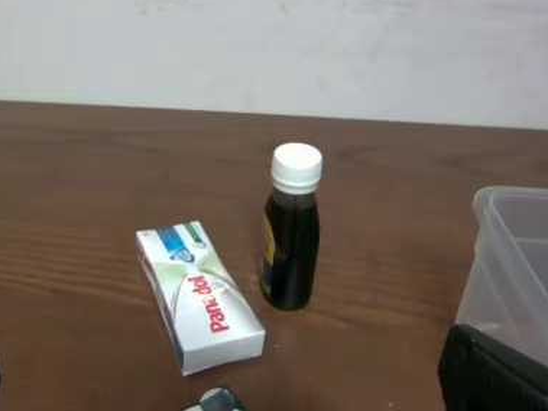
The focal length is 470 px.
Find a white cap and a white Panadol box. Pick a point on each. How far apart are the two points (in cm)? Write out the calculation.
White cap: at (298, 158), depth ~ 27.6 cm
White Panadol box: at (211, 323), depth ~ 27.6 cm
Difference across the image ~ 10.9 cm
Depth difference = 27.6 - 27.6 = 0.0 cm
Total distance = sqrt(difference across the image**2 + depth difference**2) = sqrt(10.9**2 + 0.0**2) = 10.9 cm
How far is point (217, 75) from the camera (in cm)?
57.6
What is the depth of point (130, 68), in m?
0.586
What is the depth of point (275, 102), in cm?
58.6
